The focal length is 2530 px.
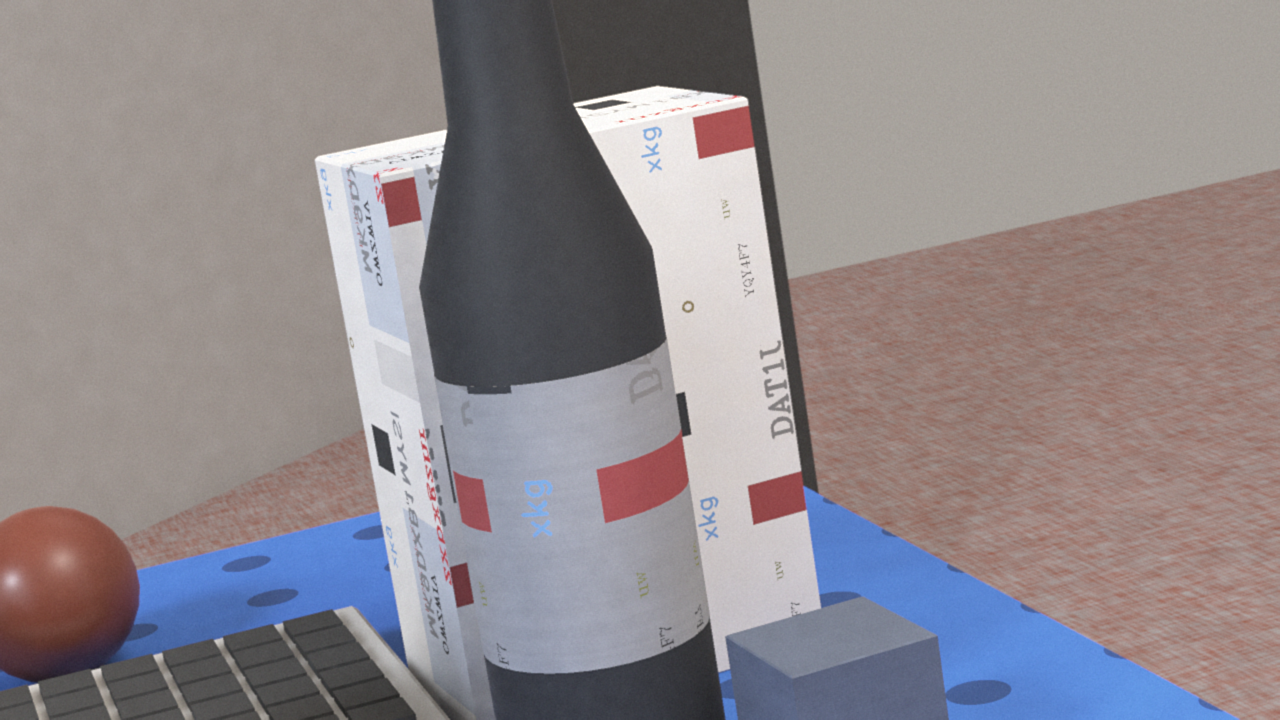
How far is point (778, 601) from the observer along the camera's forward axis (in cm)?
73.6

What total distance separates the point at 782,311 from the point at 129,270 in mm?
1674

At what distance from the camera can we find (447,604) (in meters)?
0.704

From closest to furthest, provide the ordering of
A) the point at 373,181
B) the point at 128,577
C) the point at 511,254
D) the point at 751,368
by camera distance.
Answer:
the point at 511,254
the point at 373,181
the point at 751,368
the point at 128,577

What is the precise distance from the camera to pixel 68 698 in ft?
2.453

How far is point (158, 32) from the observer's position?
436.3 centimetres

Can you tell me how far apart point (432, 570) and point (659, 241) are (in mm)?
112

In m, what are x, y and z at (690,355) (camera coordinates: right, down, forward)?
(0.014, -0.001, 0.713)

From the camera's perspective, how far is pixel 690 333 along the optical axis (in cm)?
71.2

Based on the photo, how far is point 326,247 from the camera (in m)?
4.718

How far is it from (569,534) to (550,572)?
0.037 feet

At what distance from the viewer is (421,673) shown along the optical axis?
747mm

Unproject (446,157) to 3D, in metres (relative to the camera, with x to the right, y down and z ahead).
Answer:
(-0.048, -0.050, 0.627)

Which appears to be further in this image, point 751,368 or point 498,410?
point 751,368

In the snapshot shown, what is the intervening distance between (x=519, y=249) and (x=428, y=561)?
13.3 centimetres

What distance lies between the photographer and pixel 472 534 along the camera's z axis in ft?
2.103

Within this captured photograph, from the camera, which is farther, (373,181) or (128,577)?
(128,577)

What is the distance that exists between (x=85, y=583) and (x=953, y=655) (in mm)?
274

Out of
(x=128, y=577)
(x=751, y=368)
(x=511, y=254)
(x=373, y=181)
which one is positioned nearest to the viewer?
(x=511, y=254)

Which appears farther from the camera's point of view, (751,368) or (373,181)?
(751,368)

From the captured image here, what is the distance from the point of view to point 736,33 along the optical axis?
9.586 ft

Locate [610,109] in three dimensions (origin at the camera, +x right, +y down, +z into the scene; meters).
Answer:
(-0.008, -0.072, 0.727)

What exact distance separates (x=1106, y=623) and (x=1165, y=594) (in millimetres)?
116
